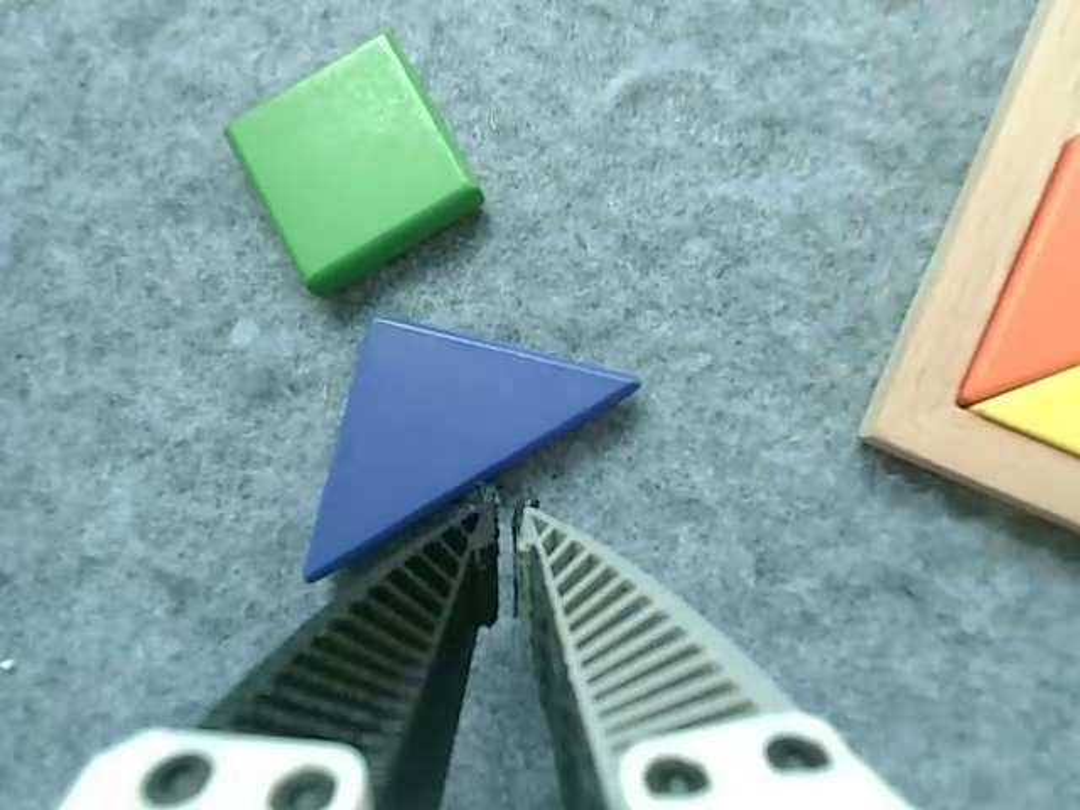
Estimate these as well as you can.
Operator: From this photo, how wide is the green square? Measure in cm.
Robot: 3.5 centimetres
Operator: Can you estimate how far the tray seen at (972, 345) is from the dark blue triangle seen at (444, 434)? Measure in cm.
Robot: 8.6 centimetres
